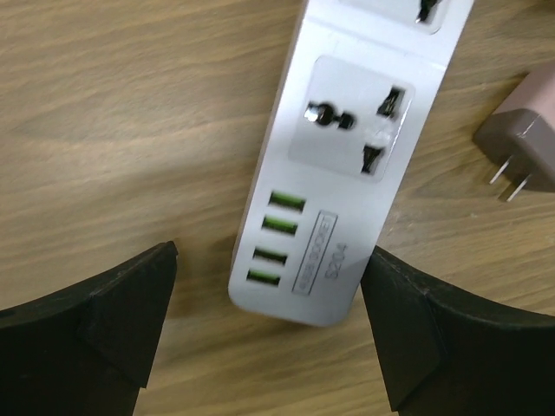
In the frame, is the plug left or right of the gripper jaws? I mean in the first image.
Right.

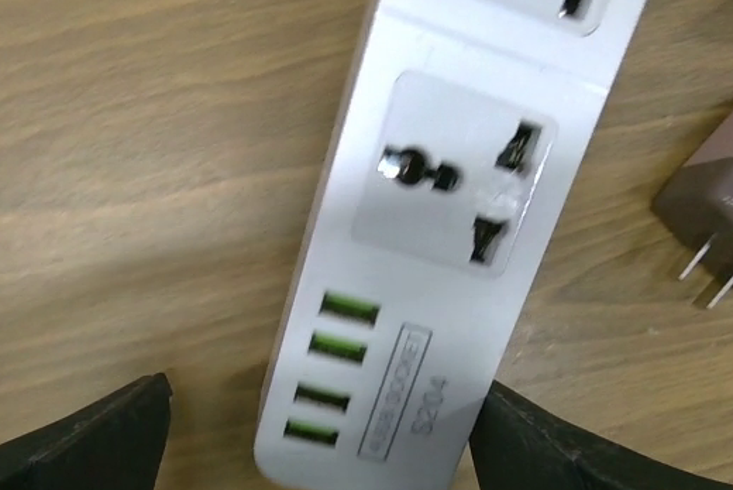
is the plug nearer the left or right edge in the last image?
Right.

